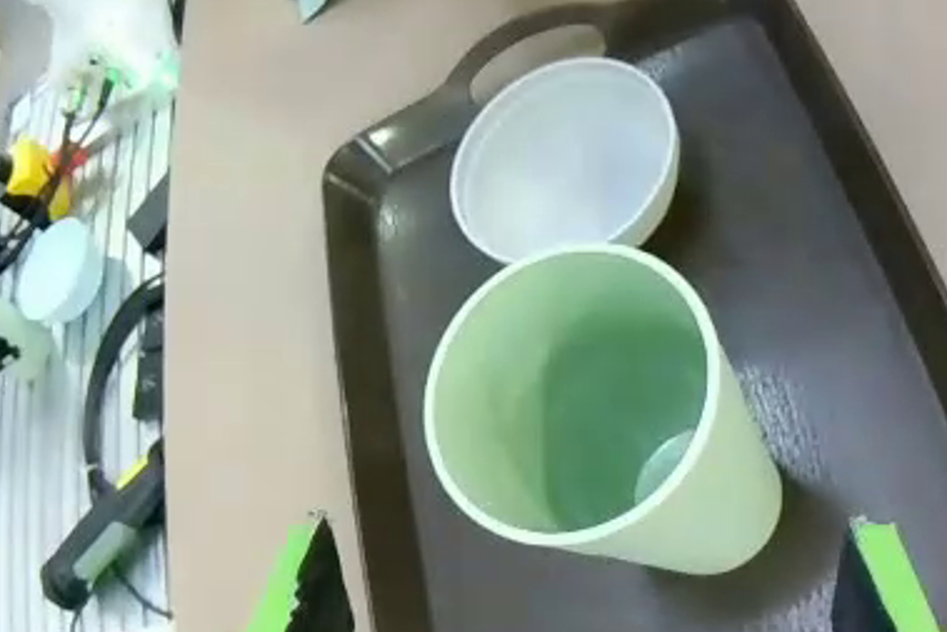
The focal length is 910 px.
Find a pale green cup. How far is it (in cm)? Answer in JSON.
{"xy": [595, 413], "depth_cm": 34.4}
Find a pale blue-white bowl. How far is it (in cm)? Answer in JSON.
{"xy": [570, 163], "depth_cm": 46.8}
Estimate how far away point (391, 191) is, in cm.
52.8
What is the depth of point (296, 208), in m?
0.564
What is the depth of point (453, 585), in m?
0.409
